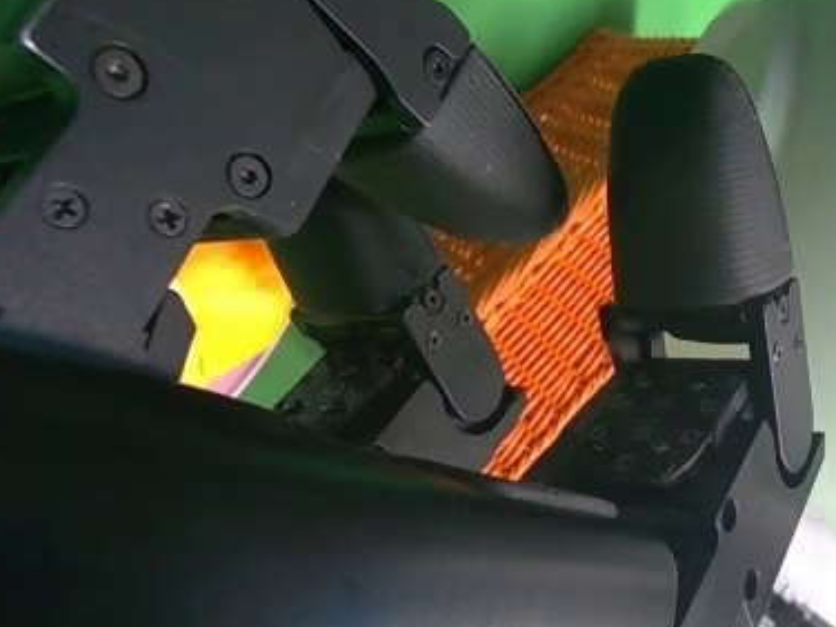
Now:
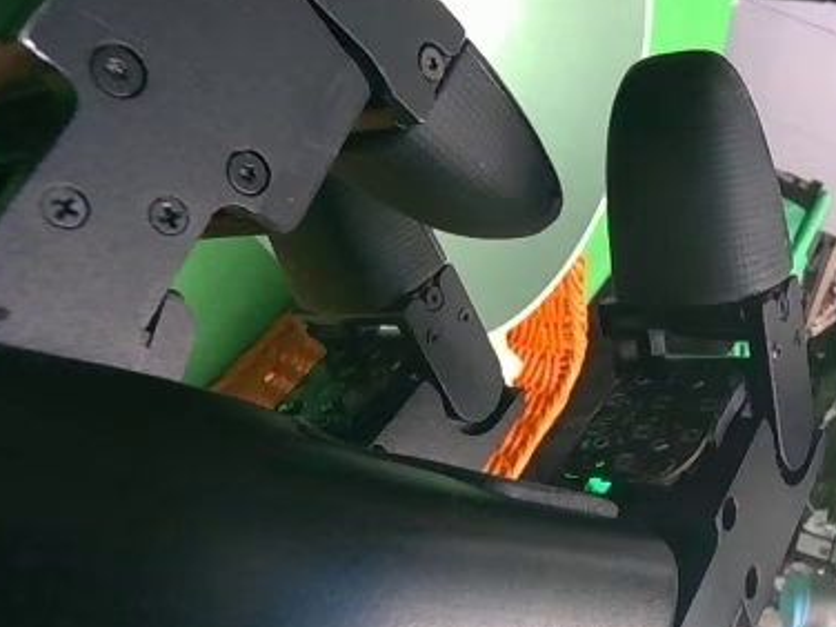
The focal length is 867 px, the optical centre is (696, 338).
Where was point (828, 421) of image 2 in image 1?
out of view
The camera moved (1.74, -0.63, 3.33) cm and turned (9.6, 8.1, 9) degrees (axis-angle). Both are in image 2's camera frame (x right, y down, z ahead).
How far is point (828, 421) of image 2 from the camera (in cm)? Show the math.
In image 1: out of view, so can't triangulate
Depth by eye ≈ 438.9 cm
